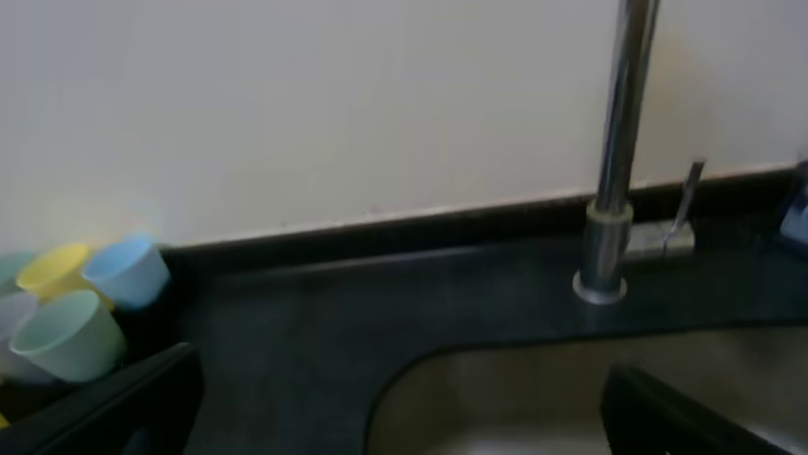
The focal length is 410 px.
To keep the white cup seen at column 71, row 341 from colliding with the faucet seen at column 619, row 242, which sideways direction in the image should it not be moved, right or left?
right

Which half, top or bottom, does the white cup seen at column 71, row 341 occupy after the frame is given a three-quarter turn clockwise?
bottom

